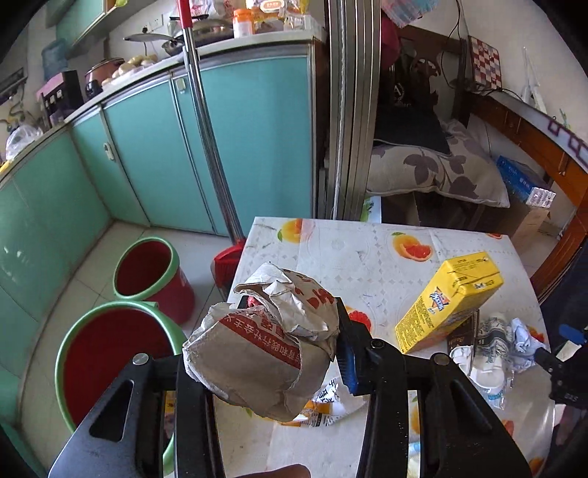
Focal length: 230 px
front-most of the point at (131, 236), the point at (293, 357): the point at (293, 357)
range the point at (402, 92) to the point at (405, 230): 77.3 centimetres
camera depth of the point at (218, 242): 96.0 centimetres
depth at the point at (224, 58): 41.9 centimetres
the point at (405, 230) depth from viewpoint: 34.3 centimetres
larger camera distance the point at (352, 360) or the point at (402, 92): the point at (402, 92)
